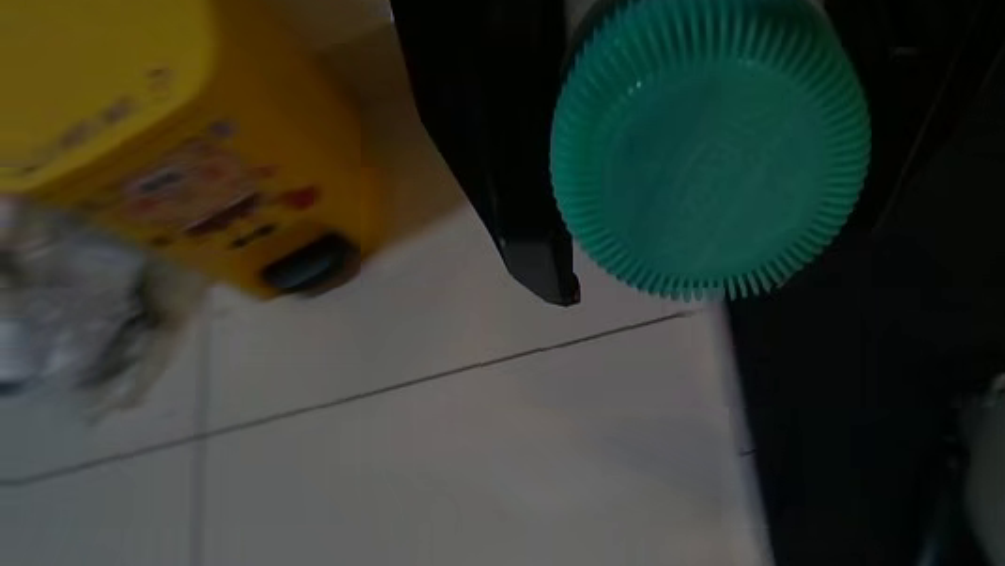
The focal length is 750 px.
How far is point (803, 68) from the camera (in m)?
0.062
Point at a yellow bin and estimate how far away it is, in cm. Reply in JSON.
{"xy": [170, 115], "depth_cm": 46.5}
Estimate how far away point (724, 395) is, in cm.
54.3
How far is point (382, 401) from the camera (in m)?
0.642
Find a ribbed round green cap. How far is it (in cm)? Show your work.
Pixel: (711, 128)
Edges: (553, 130), (868, 130)
Size in the image = 868 - 553 = 315 px
Actual size ~ 2.8 cm
Distance from the camera = focal length * actual size / size in the image = 750 * 2.8 / 315 = 6.7 cm
